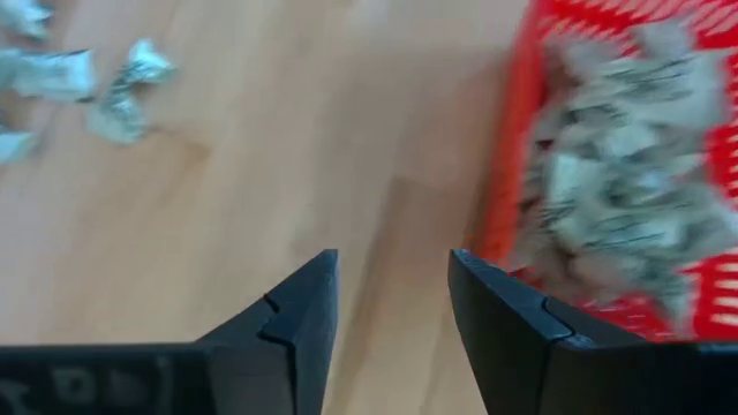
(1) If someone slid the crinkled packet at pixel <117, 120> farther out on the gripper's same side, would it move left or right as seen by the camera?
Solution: left
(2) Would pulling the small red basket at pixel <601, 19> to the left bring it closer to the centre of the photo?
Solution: yes
